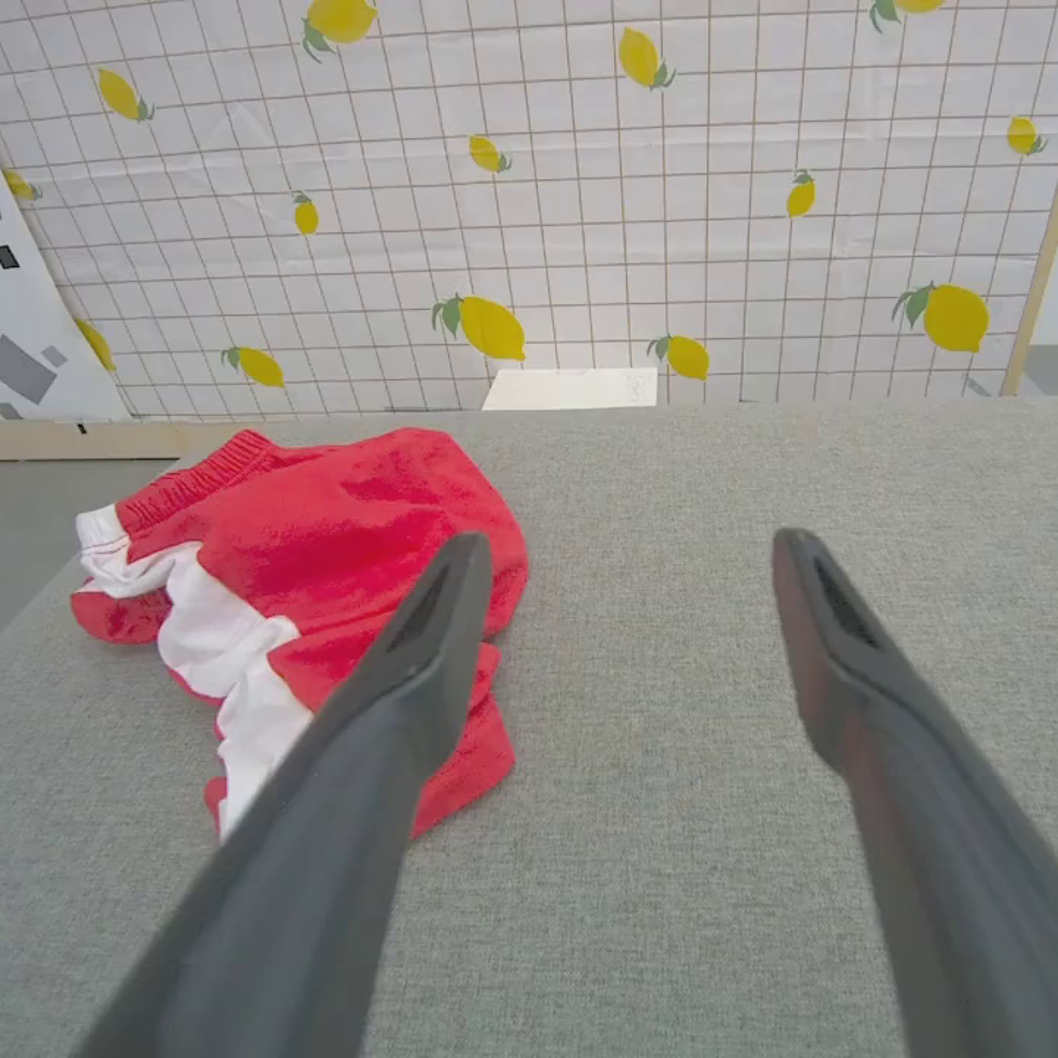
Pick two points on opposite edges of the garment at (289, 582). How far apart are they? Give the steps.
Real size: about 14.7 cm
Edge pixels: (168, 665), (469, 460)
Apparent size = sqrt((469 - 168)^2 + (665 - 460)^2) = 364 px
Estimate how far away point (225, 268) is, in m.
0.93
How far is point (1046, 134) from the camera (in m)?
0.77
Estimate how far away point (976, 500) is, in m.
0.34
